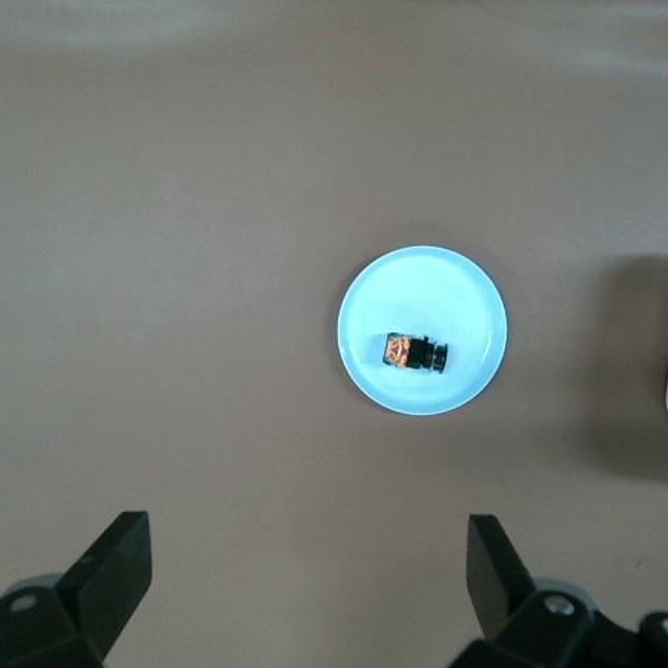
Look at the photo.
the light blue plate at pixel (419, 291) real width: 18.6 cm
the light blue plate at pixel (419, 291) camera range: 60.6 cm
